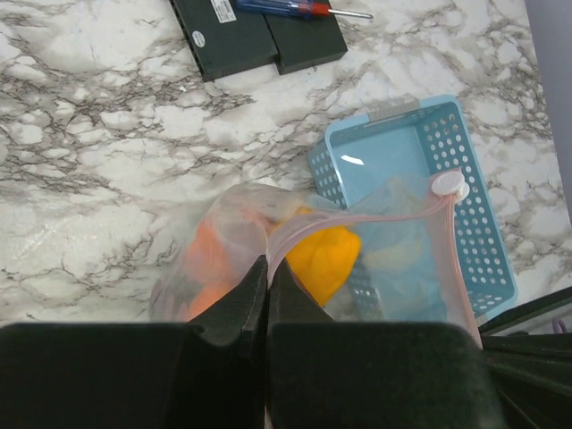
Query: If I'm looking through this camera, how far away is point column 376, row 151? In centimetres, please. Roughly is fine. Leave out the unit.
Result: 51
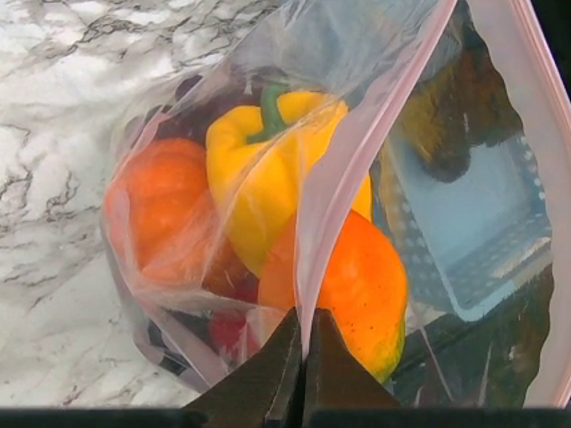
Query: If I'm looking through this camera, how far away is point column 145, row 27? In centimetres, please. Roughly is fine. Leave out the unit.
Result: 40
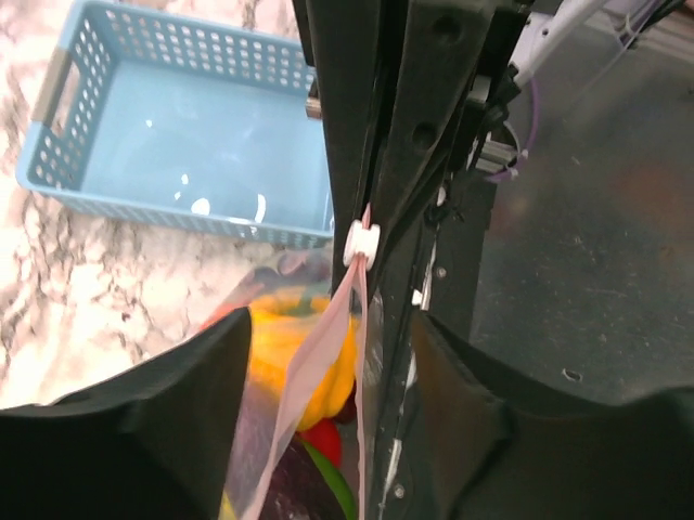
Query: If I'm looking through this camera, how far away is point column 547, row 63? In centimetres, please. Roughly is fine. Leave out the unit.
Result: 61
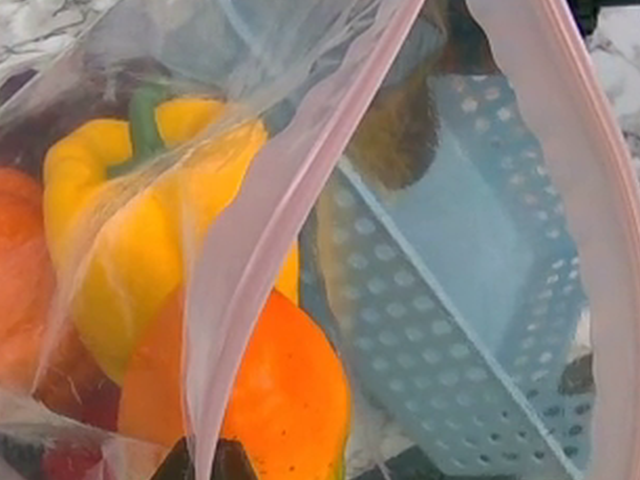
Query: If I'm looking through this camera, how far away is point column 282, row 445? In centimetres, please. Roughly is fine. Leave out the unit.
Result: 17
